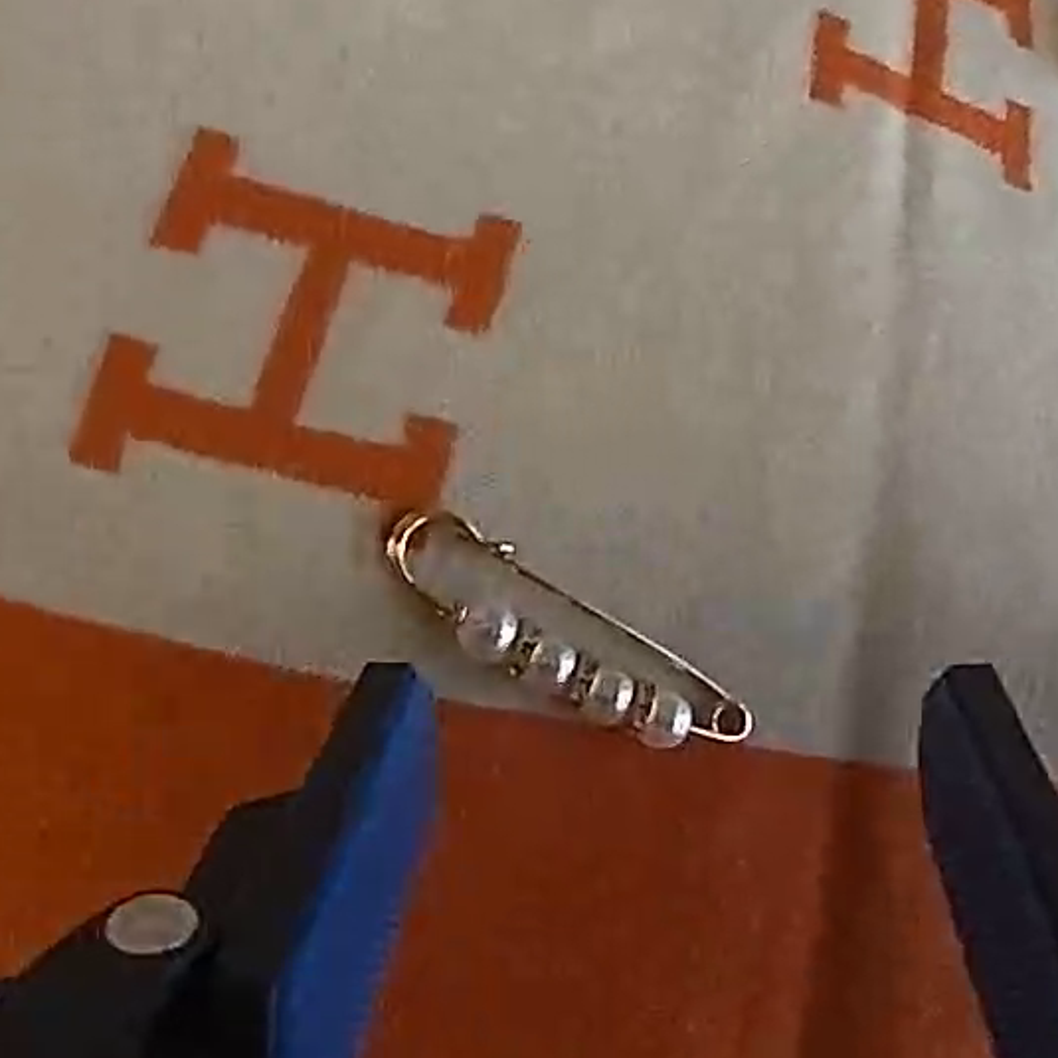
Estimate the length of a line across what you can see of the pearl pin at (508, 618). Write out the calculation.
Physical span ≈ 4.8 cm
Opposite edges: (384, 536), (694, 740)
Span in pixels = √((694 − 384)² + (740 − 536)²) = 371 px
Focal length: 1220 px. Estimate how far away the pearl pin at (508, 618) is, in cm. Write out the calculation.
Distance from the camera = focal length × physical span ÷ span in pixels = 1220 × 4.8 ÷ 371 = 15.8 cm
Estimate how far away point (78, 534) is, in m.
0.131
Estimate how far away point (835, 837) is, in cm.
16.5
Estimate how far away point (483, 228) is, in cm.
15.9
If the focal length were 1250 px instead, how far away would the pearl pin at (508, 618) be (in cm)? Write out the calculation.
Distance from the camera = focal length × physical span ÷ span in pixels = 1250 × 4.8 ÷ 371 = 16.2 cm
